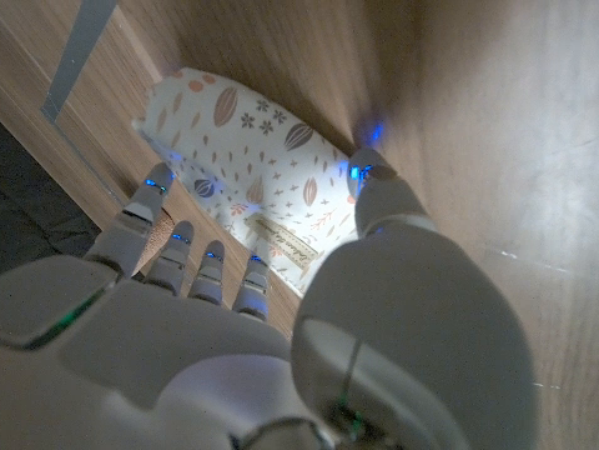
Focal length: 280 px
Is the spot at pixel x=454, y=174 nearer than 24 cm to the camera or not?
Yes
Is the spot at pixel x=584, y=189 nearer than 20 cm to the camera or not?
Yes
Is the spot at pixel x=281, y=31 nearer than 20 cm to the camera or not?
Yes
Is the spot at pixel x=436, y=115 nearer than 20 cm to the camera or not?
Yes
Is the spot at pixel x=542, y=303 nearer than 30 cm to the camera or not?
Yes
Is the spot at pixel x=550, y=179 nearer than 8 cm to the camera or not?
No
